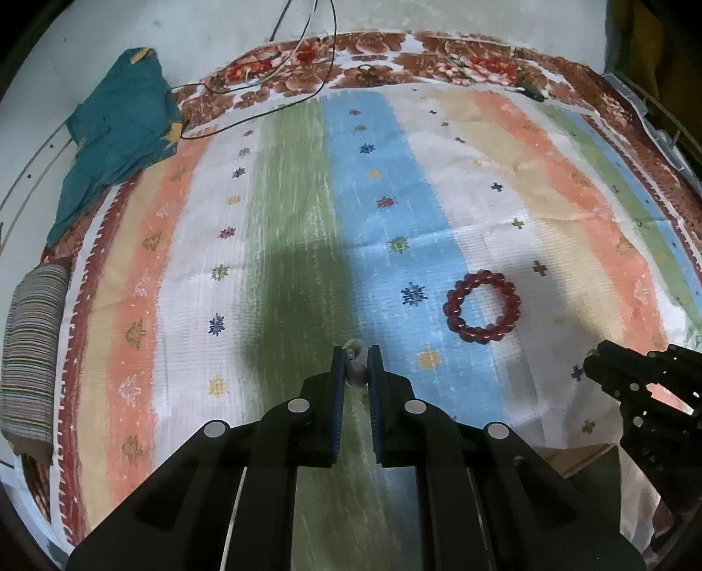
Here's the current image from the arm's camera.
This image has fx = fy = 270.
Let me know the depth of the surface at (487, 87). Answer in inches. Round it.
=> 18 inches
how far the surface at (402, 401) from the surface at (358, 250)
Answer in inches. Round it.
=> 8 inches
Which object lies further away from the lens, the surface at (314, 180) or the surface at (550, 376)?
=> the surface at (314, 180)
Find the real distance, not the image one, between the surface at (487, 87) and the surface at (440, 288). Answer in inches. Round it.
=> 23 inches
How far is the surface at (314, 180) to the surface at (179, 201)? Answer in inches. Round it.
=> 9 inches
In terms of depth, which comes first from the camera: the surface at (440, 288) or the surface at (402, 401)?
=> the surface at (402, 401)
